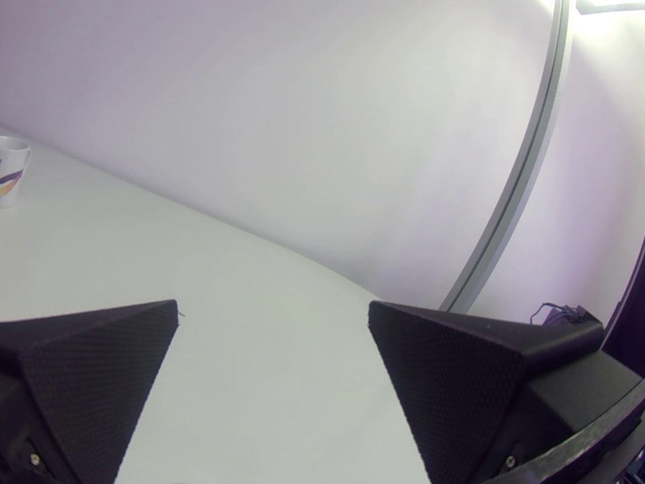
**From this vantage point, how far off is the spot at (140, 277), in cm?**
38.4

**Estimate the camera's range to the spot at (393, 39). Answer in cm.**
69.9

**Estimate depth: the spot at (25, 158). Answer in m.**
0.308

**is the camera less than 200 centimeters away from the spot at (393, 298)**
yes

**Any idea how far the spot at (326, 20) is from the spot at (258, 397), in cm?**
80.6

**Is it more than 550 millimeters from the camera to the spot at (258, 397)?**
no

